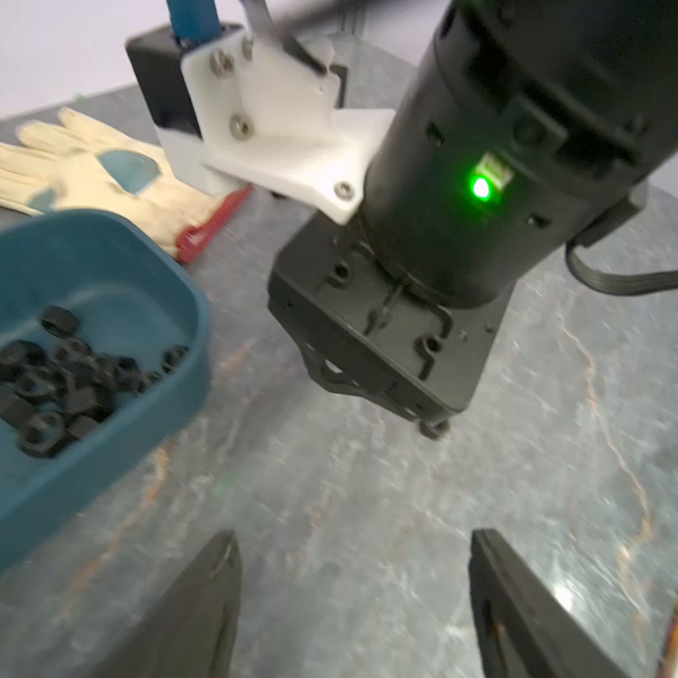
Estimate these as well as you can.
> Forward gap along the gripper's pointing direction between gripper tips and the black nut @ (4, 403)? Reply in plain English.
I'd say 119 mm.
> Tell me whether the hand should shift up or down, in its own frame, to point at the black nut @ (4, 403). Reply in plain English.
Shift down.
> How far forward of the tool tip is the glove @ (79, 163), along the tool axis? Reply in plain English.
Roughly 317 mm.
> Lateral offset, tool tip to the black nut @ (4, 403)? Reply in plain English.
202 mm left, roughly.
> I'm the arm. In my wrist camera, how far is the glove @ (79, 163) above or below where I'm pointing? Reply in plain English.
Jog 61 mm up.
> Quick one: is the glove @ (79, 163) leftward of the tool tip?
Yes
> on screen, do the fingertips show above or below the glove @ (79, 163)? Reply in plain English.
In the camera image, the fingertips are below the glove @ (79, 163).
